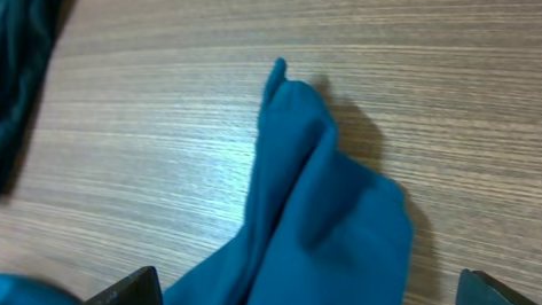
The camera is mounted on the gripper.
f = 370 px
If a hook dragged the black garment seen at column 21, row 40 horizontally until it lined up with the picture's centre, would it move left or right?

right

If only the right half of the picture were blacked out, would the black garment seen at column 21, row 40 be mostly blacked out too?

no

